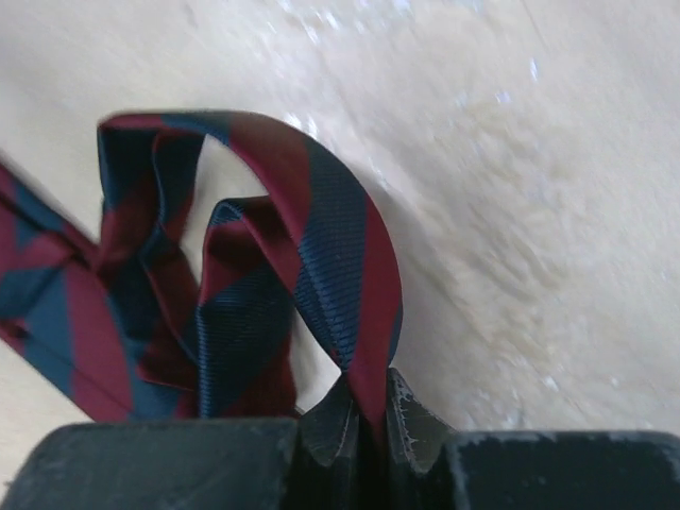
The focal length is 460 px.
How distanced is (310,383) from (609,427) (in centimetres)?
11.0

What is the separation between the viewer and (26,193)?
20.0cm

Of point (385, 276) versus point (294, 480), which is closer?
point (294, 480)

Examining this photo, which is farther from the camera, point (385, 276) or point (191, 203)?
point (191, 203)

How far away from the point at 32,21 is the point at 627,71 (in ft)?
0.75

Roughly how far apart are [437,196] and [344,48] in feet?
0.21

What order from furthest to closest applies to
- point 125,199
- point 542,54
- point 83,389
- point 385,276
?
point 83,389, point 125,199, point 542,54, point 385,276

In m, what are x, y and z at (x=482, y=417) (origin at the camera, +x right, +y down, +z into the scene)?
(0.053, 0.060, 0.165)

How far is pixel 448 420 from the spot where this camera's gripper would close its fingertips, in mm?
44

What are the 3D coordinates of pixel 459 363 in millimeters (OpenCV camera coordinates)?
(44, 40, 165)

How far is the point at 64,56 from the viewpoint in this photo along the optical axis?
0.20 m

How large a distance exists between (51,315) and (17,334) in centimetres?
2.1

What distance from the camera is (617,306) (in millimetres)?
150

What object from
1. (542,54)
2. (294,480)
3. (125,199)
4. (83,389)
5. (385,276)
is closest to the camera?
(294,480)

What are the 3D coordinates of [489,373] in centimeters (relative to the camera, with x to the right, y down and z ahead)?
(5.4, 4.3, 16.3)

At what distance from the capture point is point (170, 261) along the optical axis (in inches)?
7.27

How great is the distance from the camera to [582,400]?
0.15 metres

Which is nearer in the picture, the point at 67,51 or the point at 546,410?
the point at 546,410

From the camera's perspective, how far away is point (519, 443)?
0.03 m

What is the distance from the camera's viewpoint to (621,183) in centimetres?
14.7

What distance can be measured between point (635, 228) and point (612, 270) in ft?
0.05

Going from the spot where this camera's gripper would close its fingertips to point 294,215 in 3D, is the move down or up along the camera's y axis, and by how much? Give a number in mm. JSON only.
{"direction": "up", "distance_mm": 47}

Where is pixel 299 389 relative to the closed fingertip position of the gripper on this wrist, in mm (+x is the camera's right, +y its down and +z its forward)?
(-27, 15, 36)

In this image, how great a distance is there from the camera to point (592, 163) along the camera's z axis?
0.489 ft

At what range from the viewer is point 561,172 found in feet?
0.50

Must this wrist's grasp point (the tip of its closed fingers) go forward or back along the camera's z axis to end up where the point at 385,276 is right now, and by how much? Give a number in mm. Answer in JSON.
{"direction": "back", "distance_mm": 18}

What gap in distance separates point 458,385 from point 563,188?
79mm
